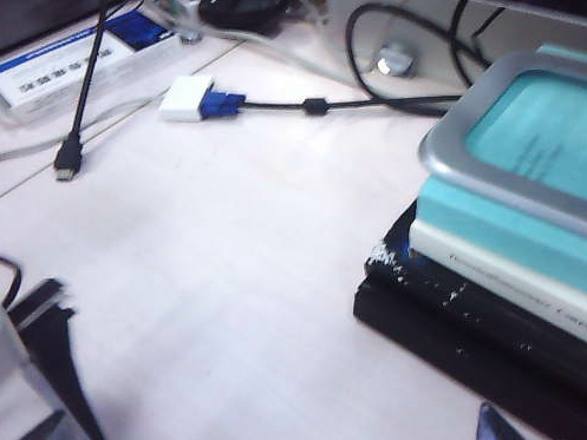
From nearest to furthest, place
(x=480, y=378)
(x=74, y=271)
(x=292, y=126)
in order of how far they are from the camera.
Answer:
(x=480, y=378)
(x=74, y=271)
(x=292, y=126)

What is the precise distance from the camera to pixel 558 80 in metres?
0.34

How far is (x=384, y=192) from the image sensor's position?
432mm

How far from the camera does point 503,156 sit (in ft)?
0.99

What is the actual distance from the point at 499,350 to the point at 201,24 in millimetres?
518

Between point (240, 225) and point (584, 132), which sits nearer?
point (584, 132)

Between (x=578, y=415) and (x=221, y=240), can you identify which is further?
(x=221, y=240)

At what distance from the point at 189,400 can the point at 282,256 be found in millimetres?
119

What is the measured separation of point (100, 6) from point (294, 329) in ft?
1.76

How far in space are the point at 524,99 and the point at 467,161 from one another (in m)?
0.08

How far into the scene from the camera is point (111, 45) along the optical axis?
1.973ft

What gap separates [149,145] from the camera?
509 mm

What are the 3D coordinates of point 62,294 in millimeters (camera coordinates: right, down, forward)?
(-123, 40, 298)

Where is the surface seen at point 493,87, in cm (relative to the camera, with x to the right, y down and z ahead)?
(13.0, -8.6, 34.1)

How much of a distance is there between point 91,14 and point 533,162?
61.6cm

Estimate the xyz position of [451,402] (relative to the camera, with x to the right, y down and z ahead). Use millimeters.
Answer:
(92, 106, 310)

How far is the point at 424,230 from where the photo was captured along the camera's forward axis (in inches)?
12.26

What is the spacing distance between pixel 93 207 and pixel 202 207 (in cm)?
9.2

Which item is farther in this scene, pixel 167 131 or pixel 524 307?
pixel 167 131

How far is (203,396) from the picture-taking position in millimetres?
333

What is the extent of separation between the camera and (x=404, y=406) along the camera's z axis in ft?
1.02

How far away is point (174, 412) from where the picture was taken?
32.8cm

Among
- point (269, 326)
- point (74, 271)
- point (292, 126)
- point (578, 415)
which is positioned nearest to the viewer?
point (578, 415)
